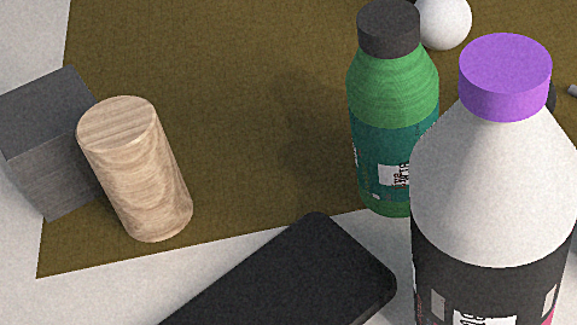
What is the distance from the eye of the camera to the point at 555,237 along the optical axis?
0.250 m

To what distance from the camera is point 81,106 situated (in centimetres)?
42.4

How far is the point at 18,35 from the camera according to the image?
1.898 feet

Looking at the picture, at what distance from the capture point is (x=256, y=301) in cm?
37.6

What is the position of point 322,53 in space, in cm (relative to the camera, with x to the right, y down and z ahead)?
(2.5, -7.8, 51.2)

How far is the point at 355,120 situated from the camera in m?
0.363

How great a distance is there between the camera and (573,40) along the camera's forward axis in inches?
18.98

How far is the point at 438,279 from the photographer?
28.1 centimetres

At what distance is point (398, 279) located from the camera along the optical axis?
0.380 meters

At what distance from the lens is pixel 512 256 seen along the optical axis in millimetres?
251

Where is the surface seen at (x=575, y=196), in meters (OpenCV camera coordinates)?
(0.103, 0.012, 0.247)

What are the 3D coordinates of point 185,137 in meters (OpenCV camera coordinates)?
(-0.066, -0.017, 0.476)
